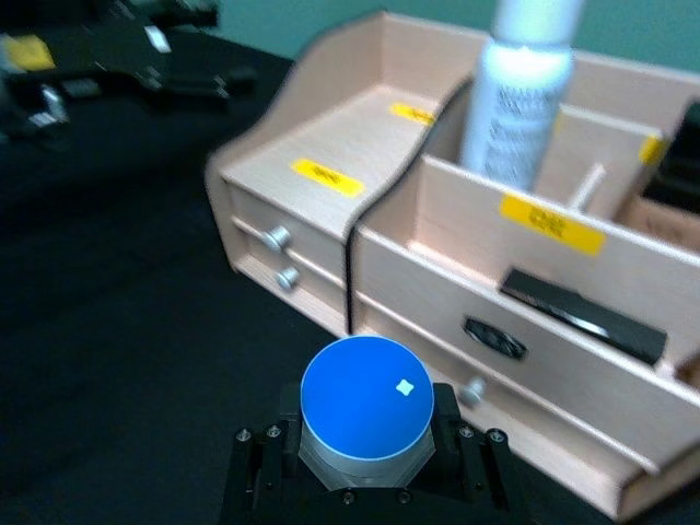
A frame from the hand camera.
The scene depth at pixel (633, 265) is 192 mm.
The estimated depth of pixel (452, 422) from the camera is 144 mm.
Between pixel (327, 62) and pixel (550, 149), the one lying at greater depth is pixel (327, 62).
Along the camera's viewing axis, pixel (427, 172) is 239 mm out.
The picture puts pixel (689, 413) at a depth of 151 mm.
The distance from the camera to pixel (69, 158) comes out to 445 mm.
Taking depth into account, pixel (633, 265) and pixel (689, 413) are 67 mm apart.
